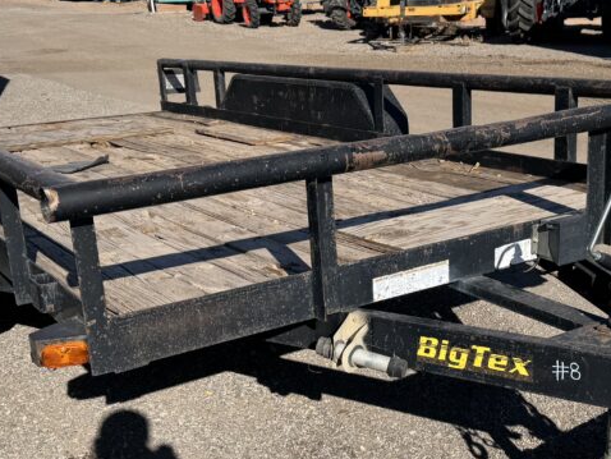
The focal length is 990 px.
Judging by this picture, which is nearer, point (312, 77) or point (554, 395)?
point (554, 395)

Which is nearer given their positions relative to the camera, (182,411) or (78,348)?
(78,348)

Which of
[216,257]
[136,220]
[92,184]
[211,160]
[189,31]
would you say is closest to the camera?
[92,184]

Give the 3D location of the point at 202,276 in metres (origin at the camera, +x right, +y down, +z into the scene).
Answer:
(-0.33, 0.15, 3.16)

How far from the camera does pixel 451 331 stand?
299cm

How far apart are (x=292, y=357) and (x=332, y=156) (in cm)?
223

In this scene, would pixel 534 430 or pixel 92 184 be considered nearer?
pixel 92 184

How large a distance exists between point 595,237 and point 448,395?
1.19 metres

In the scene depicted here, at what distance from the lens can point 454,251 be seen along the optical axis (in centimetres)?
311

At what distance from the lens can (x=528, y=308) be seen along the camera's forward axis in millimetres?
3374

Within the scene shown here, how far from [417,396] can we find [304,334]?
1184 mm

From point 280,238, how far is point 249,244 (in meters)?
0.14

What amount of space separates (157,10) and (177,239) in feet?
99.0

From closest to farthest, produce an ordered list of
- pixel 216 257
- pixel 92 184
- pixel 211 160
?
pixel 92 184, pixel 216 257, pixel 211 160

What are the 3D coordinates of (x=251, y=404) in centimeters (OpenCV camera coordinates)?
(-23, 76, 428)

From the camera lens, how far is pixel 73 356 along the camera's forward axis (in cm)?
258

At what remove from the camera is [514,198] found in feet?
12.7

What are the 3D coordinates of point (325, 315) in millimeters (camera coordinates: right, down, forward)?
(59, 251, 2891)

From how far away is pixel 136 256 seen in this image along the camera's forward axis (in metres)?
3.49

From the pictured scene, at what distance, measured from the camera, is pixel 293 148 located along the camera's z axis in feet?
16.6

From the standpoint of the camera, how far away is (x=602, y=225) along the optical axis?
3.31 metres

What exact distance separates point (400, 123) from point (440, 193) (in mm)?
1050

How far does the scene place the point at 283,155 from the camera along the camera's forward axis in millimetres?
2642
